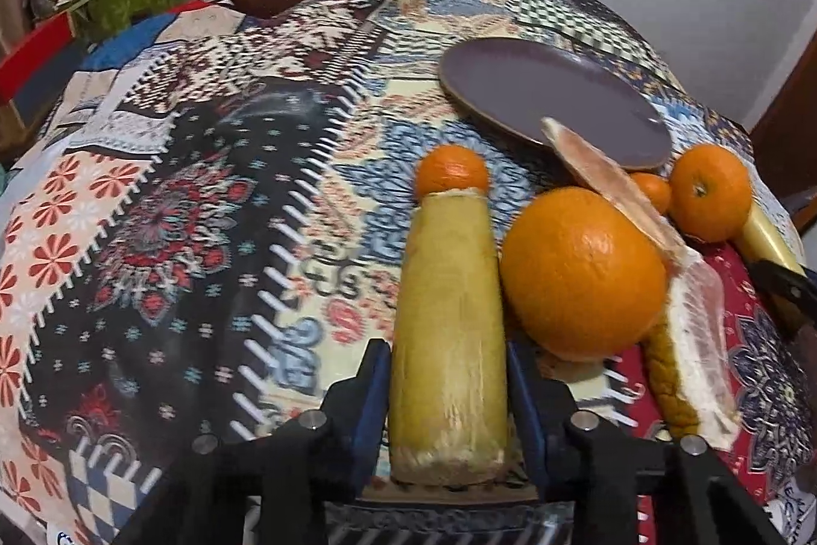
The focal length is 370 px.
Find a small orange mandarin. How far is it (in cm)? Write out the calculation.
Position in the image: (452, 169)
Edge pixels: (415, 175), (485, 166)
Apparent size = sqrt((485 - 415)^2 + (175 - 166)^2) = 71 px
True size ≈ 3.3 cm
Distance = focal length * true size / apparent size = 370 * 3.3 / 71 = 17.2 cm
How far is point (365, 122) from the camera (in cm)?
21.0
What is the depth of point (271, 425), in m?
0.102
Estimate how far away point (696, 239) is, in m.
0.200
